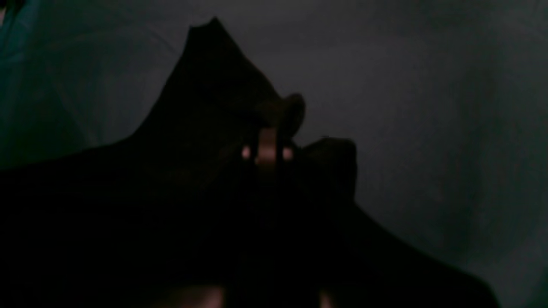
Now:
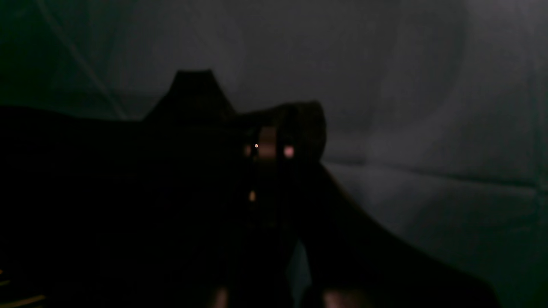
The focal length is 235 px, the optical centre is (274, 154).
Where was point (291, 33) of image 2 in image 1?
[311, 100]
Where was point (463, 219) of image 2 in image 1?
out of view
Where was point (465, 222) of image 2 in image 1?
out of view
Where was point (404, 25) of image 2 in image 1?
[488, 74]
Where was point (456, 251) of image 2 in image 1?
out of view
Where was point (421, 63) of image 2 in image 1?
[523, 135]
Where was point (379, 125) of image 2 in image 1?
[454, 237]
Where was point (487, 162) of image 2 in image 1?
out of view
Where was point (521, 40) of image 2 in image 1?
out of view
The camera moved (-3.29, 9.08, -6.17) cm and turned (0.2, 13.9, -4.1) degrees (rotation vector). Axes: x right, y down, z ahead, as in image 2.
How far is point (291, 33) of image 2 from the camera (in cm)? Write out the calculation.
In image 1: (311, 100)
Lens distortion: small
Corrected for the turn = (311, 100) rotated by (-0.2, -13.9, 4.1) degrees = (257, 102)
Shift in y = 102 − 33 = 69 px
Pixels from centre = 102 − 154 = -52 px
Depth = (focal length × move down − pixels from centre × move ahead) ÷ shift = (235 × 9.08 − (-52) × (-6.17)) ÷ 69 = (2133.8 − 320.84) ÷ 69 = 1812.96 ÷ 69 = 26.3 cm
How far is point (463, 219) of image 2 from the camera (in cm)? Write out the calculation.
In image 1: out of view, so can't triangulate
Depth ≈ 21.5 cm
